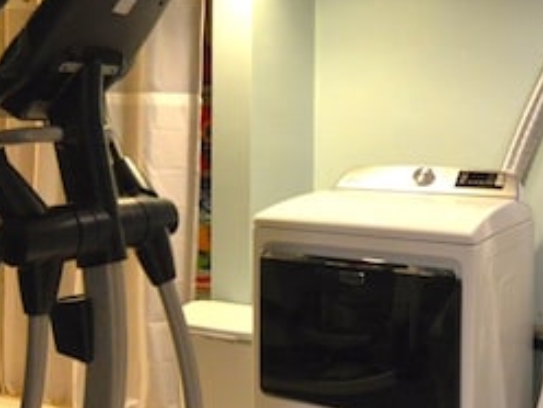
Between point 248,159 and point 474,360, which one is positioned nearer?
point 474,360

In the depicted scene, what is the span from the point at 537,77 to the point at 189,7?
4.58 ft

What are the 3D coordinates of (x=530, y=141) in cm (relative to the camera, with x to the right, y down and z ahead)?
(89, -22, 241)

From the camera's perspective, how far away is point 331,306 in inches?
84.3

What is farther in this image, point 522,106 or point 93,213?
point 522,106

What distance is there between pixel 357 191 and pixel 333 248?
468 mm

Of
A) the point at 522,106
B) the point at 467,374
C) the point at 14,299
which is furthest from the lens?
the point at 14,299

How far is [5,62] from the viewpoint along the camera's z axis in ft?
4.80

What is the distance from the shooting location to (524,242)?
2.31 m

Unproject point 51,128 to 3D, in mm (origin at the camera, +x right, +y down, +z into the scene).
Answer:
(-455, -159, 1510)

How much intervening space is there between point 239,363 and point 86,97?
4.15 ft

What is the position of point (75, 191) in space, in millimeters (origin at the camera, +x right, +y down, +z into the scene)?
(-411, -27, 1535)

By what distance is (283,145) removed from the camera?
115 inches

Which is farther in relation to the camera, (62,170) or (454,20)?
(454,20)

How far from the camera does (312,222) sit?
215cm

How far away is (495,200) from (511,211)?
88 millimetres

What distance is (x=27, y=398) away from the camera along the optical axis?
1.49 meters

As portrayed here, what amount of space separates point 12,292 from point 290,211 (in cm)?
176

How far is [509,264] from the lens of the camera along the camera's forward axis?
2180mm

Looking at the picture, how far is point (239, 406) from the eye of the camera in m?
2.50

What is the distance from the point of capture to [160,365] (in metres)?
3.01

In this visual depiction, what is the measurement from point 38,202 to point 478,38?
190 centimetres

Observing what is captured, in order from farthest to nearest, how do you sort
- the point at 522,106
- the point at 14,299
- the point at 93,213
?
the point at 14,299, the point at 522,106, the point at 93,213
